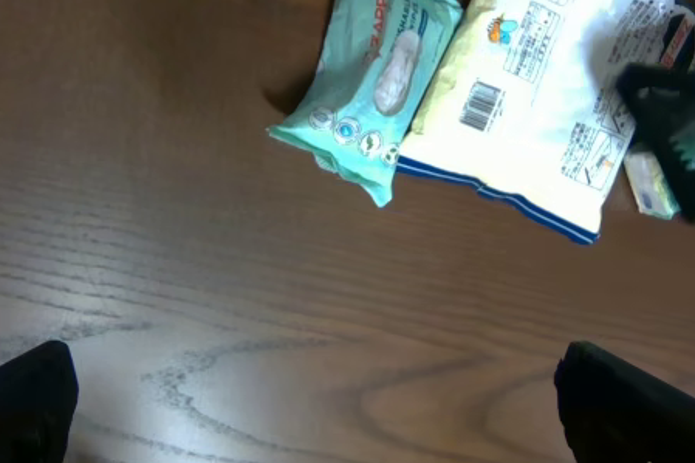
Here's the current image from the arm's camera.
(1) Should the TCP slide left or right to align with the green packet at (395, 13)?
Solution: That's right.
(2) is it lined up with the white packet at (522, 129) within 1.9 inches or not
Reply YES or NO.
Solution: NO.
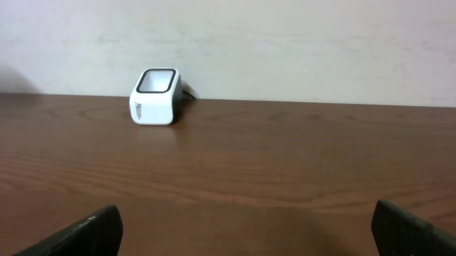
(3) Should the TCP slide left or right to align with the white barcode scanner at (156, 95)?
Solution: That's left.
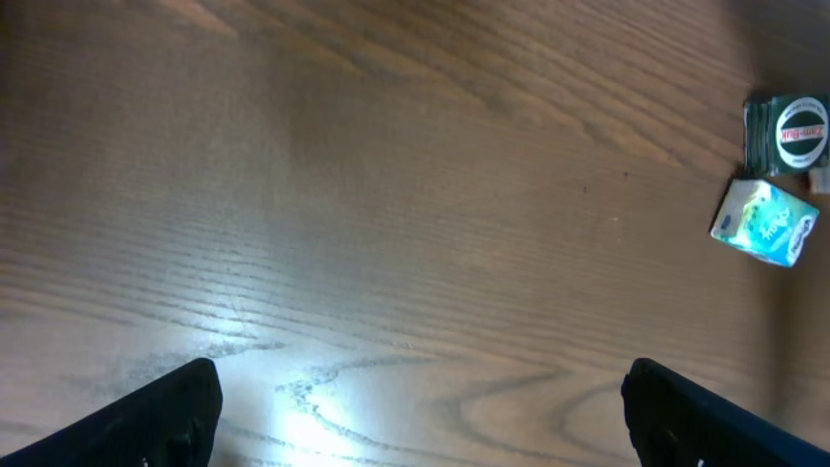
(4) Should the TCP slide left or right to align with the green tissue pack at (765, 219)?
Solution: That's right.
